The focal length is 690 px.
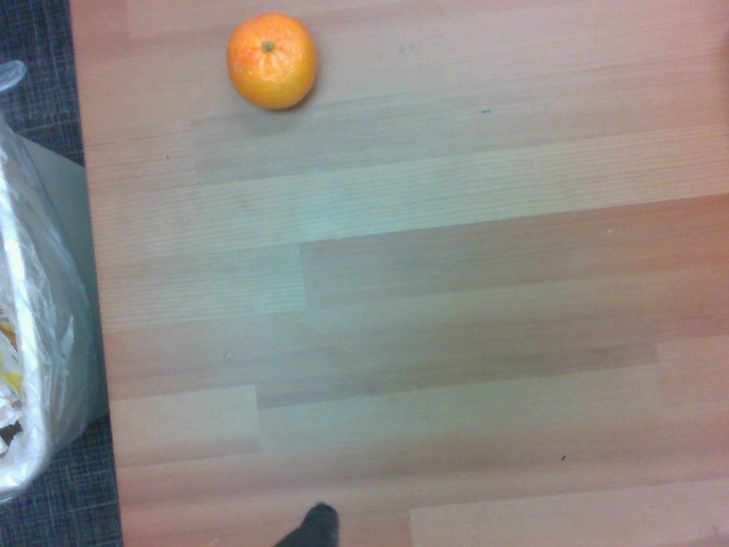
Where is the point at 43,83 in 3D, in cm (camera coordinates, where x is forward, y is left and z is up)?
(105.0, 48.5, 27.6)

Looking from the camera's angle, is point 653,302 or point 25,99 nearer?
point 653,302

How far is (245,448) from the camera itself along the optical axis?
0.430 m

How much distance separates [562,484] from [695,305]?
0.450 feet

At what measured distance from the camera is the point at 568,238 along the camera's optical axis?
1.417 ft

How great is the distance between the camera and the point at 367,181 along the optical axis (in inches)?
17.16

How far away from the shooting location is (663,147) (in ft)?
1.420

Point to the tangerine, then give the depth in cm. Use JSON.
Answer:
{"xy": [271, 59], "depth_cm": 40.7}

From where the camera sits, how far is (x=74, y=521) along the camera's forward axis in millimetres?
1044

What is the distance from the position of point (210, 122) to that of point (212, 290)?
0.106 metres

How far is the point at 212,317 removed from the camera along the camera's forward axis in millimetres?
434

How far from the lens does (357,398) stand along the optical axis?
43.0 cm

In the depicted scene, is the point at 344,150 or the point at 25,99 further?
the point at 25,99

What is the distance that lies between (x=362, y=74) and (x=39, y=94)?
0.794 m

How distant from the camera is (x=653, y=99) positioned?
434 mm

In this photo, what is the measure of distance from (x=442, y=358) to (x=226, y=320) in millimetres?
137

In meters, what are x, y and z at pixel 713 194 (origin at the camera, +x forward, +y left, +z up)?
(0.431, -0.215, 0.045)
